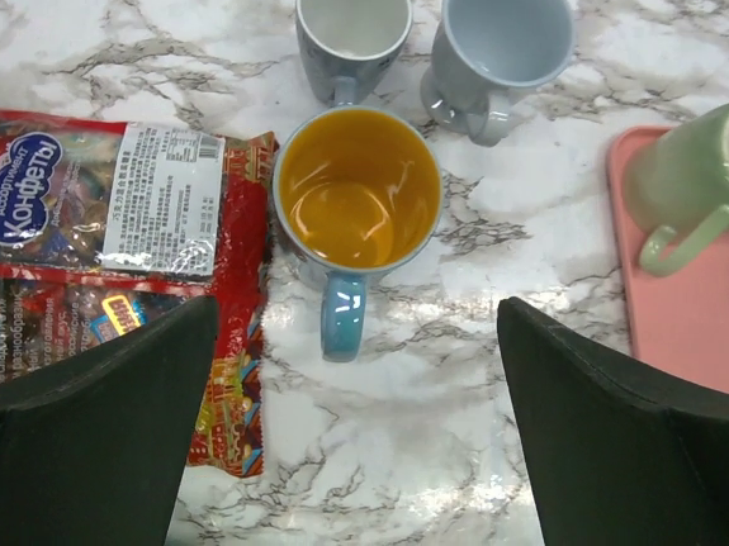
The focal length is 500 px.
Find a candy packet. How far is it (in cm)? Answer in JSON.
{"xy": [108, 217], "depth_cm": 28.1}
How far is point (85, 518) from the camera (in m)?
0.083
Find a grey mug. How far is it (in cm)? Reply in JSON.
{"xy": [351, 14], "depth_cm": 30.0}
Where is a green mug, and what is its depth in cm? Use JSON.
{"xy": [704, 185], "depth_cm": 32.4}
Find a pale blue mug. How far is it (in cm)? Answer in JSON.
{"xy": [501, 28], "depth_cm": 33.2}
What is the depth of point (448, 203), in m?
0.371
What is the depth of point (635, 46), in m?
0.428
